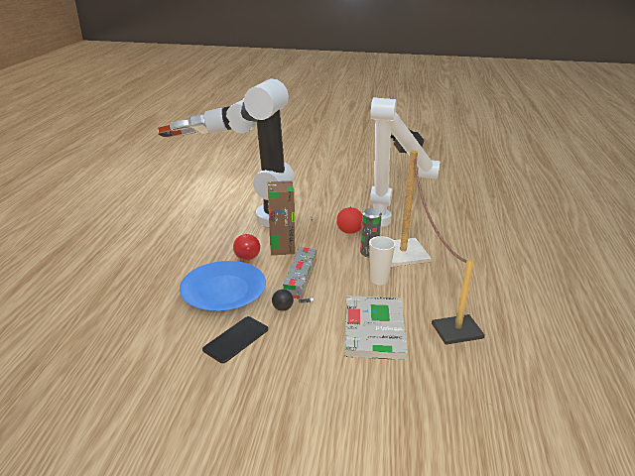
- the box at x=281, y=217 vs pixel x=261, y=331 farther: box at x=281, y=217
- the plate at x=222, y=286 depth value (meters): 1.38
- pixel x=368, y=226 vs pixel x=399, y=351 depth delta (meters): 0.31
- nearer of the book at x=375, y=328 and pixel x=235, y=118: book at x=375, y=328
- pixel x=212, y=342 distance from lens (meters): 1.19
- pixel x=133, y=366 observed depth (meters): 1.14
